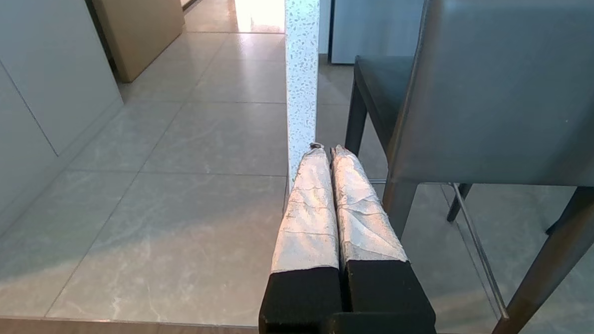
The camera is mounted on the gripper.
The range from the camera to the surface at <107, 208> is one hundred seventeen centimetres.
The range from the camera to the surface at <222, 68> is two hundred sixteen centimetres.
The range from the camera to the surface at <115, 92> is one hundred sixty-eight centimetres.
The range from the camera to the surface at <148, 115> is one hundred sixty-nine centimetres.
The range from the camera to the surface at <164, 58> is two hundred twenty-nine centimetres.
The range from the camera to the surface at <402, 145> is forty-five centimetres.
Seen from the camera, the surface at <137, 193> lies at a depth of one hundred twenty-four centimetres.
